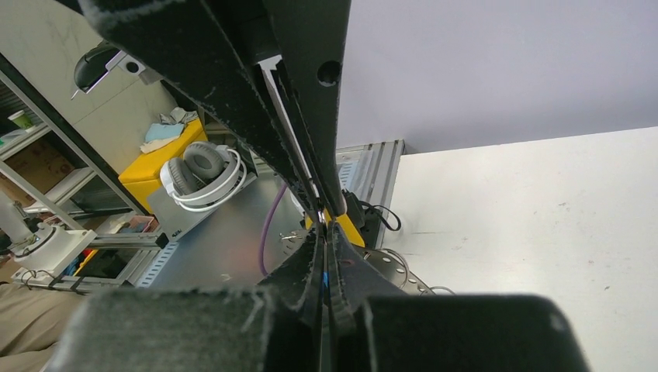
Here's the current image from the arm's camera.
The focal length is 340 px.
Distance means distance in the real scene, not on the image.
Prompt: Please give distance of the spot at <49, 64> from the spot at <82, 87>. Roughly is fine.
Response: Estimated: 2067 millimeters.

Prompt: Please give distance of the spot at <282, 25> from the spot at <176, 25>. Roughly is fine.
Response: Estimated: 23 millimeters.

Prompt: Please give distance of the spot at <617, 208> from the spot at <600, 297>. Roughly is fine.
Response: Estimated: 142 millimeters.

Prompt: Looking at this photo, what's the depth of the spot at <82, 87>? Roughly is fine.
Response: Somewhere near 546 millimeters.

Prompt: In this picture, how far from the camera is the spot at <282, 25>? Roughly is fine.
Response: 76 millimeters or so.

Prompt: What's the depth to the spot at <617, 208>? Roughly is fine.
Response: About 436 millimeters.

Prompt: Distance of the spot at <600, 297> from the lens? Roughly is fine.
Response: Looks like 366 millimeters.

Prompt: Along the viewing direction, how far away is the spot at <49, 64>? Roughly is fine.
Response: Close to 2030 millimeters.

